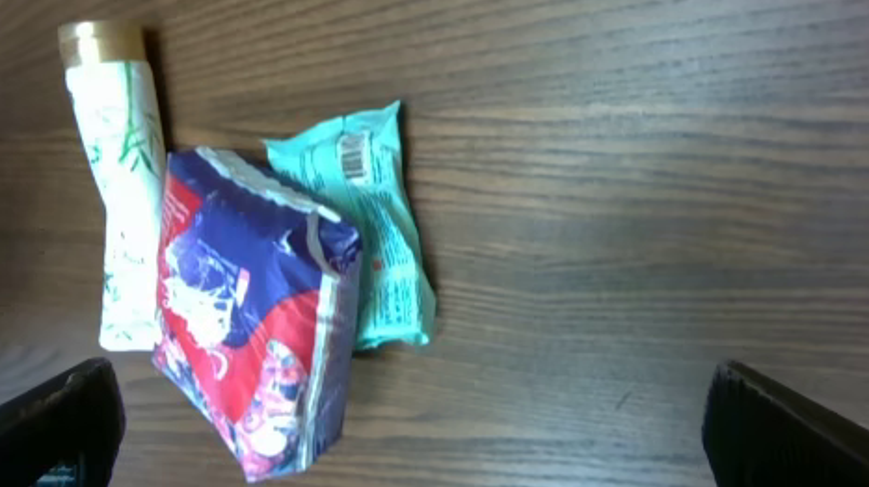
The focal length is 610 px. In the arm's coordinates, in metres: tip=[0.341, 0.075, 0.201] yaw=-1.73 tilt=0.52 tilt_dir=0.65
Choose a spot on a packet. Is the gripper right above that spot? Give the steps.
Packet: at (337, 158)
Going straight down, the gripper lands at: (580, 212)
Offset right in the picture ≈ -0.118 m
Offset up in the picture ≈ 0.024 m
Picture right, in the arm's axes = (cos(yaw), sin(yaw)) = (cos(-1.73), sin(-1.73)) = (-0.159, -0.987)
Picture up, in the arm's axes = (-sin(yaw), cos(yaw)) = (0.987, -0.159)
Move = offset right × picture right + offset up × picture up = -0.118 × (-0.159, -0.987) + 0.024 × (0.987, -0.159) = (0.042, 0.113) m
Goal = tip + move = (0.341, 0.075) + (0.042, 0.113) = (0.383, 0.188) m
Distance to move = √(0.042² + 0.113²) = 0.121 m
Lined up (within 0.02 m)? 0.121 ≥ 0.02, so no
